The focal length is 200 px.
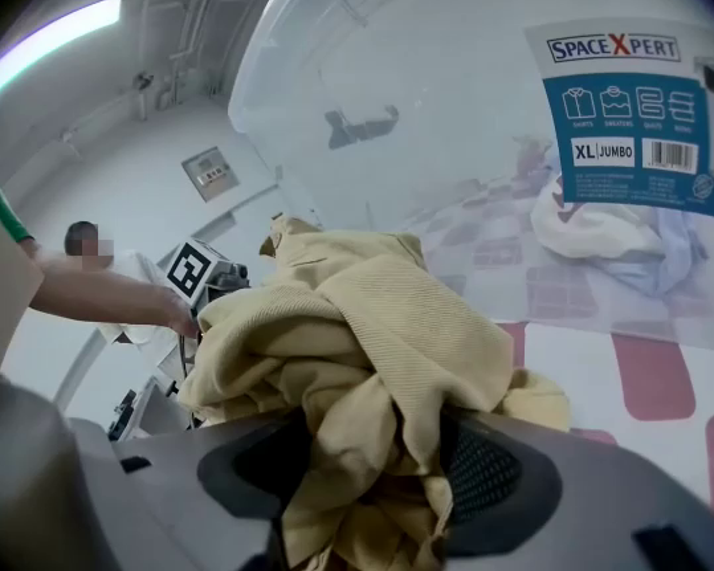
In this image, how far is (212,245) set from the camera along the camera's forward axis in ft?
6.304

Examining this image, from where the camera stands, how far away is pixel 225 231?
2.004 m

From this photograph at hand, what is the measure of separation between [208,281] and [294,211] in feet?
8.302

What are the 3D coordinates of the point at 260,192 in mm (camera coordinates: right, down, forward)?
(-1145, -1109, 2216)

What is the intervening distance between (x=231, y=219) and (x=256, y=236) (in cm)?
33.9

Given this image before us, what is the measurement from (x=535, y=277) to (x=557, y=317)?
0.062 m

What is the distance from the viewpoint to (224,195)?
1945 mm

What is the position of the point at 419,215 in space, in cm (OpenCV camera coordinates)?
(19.0, -22.2, 59.9)

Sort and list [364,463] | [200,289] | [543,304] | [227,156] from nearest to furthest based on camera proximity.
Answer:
[364,463]
[543,304]
[200,289]
[227,156]

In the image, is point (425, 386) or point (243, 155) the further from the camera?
point (243, 155)

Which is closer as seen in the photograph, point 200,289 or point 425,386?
point 425,386

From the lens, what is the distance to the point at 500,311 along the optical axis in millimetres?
168

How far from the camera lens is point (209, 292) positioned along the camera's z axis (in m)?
0.219

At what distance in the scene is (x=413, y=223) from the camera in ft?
1.808

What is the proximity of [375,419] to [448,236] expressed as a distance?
37.6 centimetres

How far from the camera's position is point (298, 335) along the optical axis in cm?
8.4

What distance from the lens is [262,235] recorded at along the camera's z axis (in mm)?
2269

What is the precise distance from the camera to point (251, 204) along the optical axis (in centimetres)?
216.2

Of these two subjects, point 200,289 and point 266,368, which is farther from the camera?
point 200,289

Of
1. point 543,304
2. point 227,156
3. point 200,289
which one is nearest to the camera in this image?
point 543,304

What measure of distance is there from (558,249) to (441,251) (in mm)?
185

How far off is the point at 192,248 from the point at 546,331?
391 millimetres

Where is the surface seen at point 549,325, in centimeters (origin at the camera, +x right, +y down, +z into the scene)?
(16.2, 2.9, 12.4)
